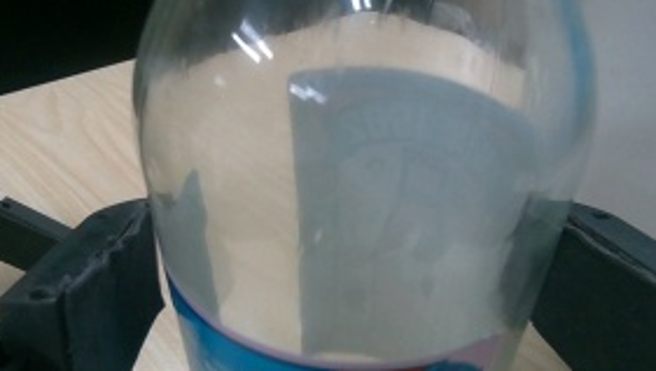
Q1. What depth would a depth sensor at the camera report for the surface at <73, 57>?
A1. The surface at <73, 57> sits 108.9 centimeters from the camera.

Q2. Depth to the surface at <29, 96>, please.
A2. The camera is separated from the surface at <29, 96> by 33.6 centimeters.

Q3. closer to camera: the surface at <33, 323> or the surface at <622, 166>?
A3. Between the surface at <33, 323> and the surface at <622, 166>, the one that comes first in depth is the surface at <33, 323>.

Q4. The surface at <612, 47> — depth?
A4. The distance from the camera to the surface at <612, 47> is 13.4 centimeters.

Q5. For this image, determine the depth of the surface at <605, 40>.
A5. The distance between the lens and the surface at <605, 40> is 13.5 centimeters.

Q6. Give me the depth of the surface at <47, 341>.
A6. From the viewpoint of this photo, the surface at <47, 341> is 6.1 centimeters away.

